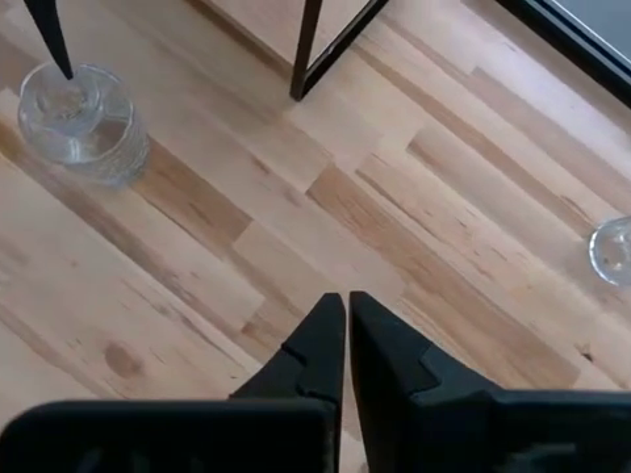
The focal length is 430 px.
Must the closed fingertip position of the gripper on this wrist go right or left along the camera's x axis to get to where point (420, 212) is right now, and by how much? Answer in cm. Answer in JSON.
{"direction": "right", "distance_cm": 8.4}

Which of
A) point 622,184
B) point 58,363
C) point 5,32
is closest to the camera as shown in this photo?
point 58,363

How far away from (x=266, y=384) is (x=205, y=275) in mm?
297

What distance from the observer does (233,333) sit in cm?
34.3

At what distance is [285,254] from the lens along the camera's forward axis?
0.358m

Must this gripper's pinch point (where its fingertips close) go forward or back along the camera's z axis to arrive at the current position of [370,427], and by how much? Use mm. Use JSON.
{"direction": "back", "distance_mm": 28}

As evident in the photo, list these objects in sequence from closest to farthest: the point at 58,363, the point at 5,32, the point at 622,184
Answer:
1. the point at 58,363
2. the point at 5,32
3. the point at 622,184

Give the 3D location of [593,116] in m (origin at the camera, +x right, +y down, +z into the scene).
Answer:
(0.270, -0.117, 0.418)

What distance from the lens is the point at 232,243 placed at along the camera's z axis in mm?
353

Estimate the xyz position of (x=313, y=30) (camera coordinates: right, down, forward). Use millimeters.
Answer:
(-2, -134, 276)

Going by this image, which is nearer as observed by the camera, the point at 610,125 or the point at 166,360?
the point at 166,360

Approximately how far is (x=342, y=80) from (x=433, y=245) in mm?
169

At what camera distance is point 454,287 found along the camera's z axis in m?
0.374

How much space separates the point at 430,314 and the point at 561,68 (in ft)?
0.910

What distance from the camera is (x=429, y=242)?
377 mm

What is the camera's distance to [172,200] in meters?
0.351

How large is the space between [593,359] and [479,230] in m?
0.153

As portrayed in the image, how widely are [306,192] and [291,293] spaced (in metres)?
0.087

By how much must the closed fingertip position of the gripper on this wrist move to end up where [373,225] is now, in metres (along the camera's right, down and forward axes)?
(0.043, -0.028, 0.263)

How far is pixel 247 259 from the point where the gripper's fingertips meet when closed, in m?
0.252

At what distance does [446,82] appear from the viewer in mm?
401

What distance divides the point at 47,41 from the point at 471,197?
13.24 inches

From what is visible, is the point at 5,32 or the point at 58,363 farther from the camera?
the point at 5,32

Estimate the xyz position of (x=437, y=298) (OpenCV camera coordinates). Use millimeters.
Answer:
(105, 54, 370)

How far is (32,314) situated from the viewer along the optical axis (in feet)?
1.062

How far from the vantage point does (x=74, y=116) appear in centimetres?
25.9

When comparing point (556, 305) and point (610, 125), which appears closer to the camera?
point (556, 305)
